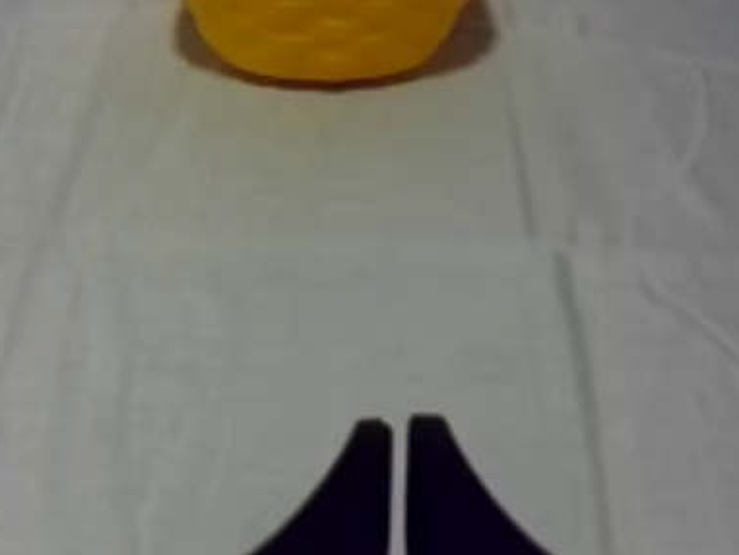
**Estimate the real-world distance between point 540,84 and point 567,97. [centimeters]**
1.7 centimeters

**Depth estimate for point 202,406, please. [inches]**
10.7 inches

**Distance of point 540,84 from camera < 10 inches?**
no

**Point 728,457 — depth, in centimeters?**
26.7 centimeters

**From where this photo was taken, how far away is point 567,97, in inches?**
15.5 inches

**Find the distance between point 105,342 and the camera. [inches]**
11.2 inches

